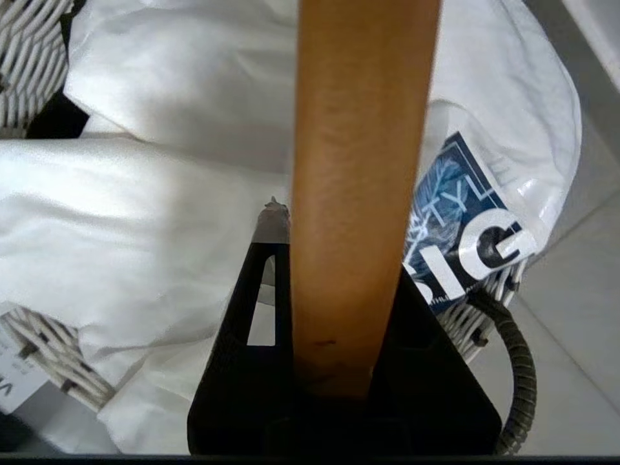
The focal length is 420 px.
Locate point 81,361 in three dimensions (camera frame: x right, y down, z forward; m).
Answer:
(-0.162, 0.091, 0.283)

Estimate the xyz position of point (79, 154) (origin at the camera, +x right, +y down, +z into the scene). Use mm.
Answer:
(-122, -41, 211)

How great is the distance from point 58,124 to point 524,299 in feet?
1.965

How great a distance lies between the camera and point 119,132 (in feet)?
0.719

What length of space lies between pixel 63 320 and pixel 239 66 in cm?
19.3

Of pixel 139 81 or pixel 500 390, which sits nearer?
pixel 139 81

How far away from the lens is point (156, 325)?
0.258 meters

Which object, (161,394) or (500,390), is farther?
(500,390)

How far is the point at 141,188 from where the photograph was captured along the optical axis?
221 millimetres

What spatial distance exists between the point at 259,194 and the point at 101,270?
4.22 inches

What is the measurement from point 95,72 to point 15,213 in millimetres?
92

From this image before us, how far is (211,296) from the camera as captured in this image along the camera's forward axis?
25.2 centimetres

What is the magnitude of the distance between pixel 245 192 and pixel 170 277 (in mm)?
69

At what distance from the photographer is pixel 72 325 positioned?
262 millimetres

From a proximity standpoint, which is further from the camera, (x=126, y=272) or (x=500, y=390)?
(x=500, y=390)

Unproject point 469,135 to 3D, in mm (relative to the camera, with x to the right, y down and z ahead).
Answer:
(77, -47, 208)

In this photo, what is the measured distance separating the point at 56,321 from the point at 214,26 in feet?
0.724

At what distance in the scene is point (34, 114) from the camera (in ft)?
0.855

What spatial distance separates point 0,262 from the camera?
0.234 meters

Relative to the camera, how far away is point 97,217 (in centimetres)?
22.6

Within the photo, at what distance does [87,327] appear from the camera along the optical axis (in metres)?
0.258
